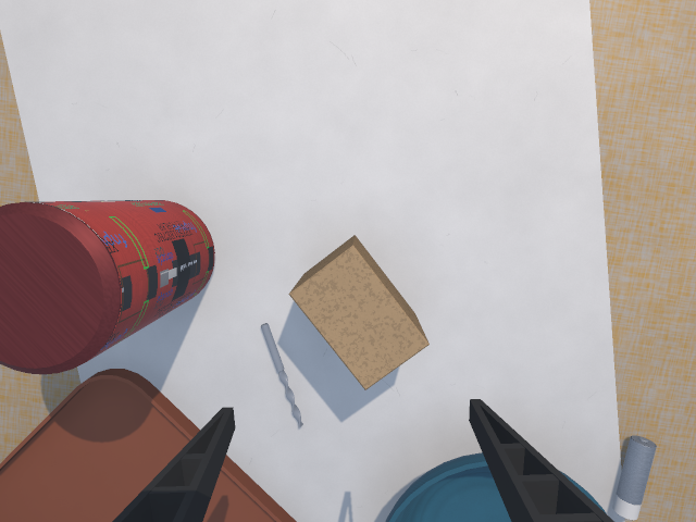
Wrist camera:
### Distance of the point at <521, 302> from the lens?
Depth: 0.289 meters.

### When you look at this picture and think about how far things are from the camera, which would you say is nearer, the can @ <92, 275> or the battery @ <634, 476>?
The can is closer to the camera.

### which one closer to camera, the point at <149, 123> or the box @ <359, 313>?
The box @ <359, 313>, it seems.

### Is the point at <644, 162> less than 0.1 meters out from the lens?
No.

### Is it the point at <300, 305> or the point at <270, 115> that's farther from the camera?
Looks like the point at <270, 115>.

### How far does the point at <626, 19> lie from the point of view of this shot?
Maybe 0.267 meters.

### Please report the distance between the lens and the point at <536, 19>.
The camera is 0.267 meters from the point at <536, 19>.

